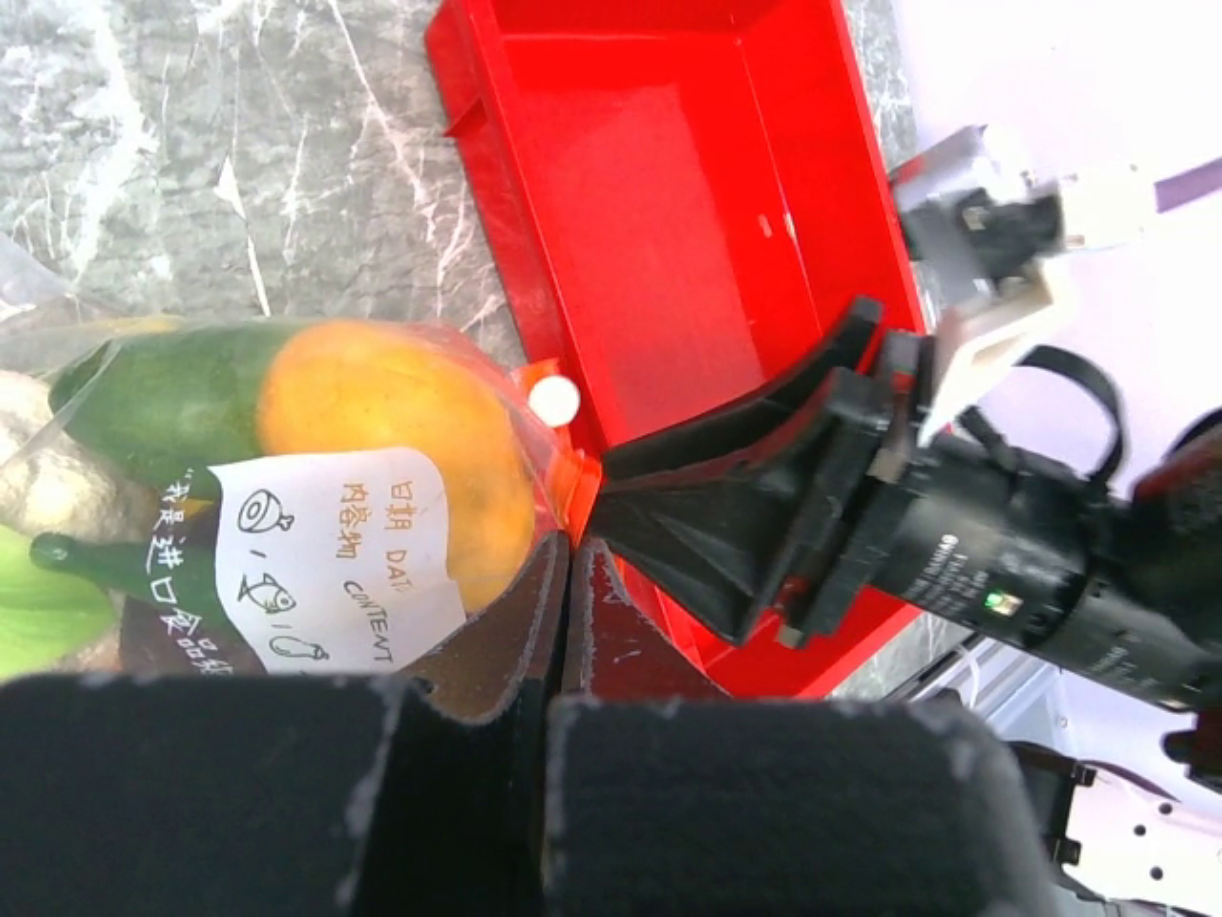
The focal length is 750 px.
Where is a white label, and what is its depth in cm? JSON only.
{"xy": [333, 581], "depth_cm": 17.1}
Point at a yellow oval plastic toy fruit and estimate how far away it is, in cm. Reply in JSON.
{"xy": [350, 386], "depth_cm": 18.8}
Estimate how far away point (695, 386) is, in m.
0.497
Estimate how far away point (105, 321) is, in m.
0.296
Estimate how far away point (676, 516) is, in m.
0.252
